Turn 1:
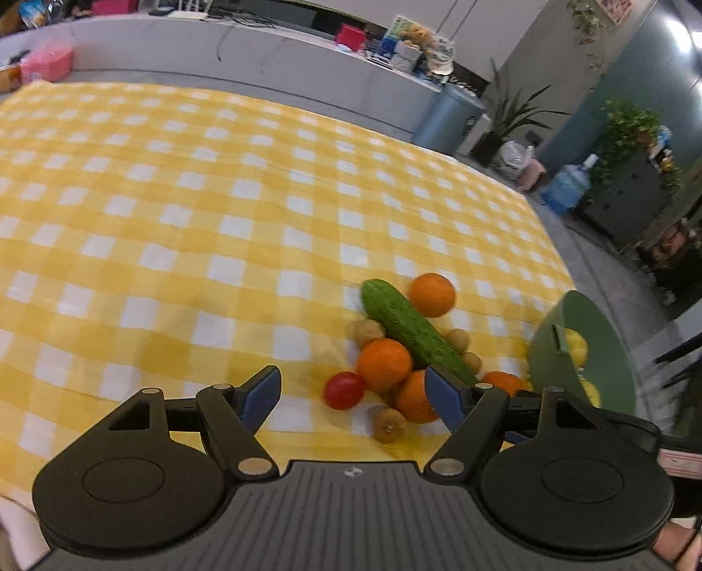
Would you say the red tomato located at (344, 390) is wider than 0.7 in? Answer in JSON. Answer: {"result": true}
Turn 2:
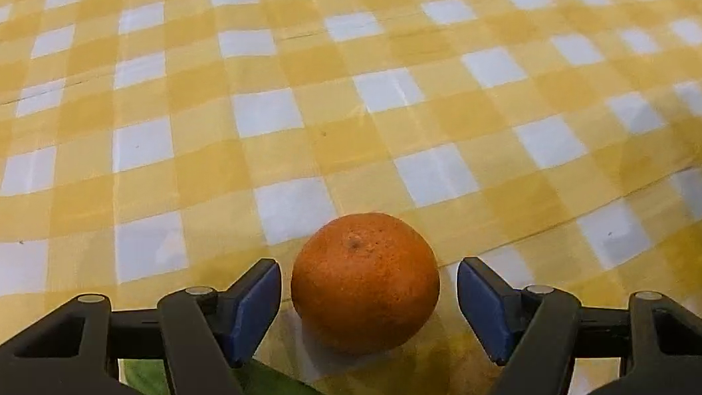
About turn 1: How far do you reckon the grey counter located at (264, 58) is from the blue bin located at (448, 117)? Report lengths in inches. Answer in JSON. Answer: {"result_in": 36.9}
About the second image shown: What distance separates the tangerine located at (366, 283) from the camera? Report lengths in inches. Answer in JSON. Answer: {"result_in": 5.5}
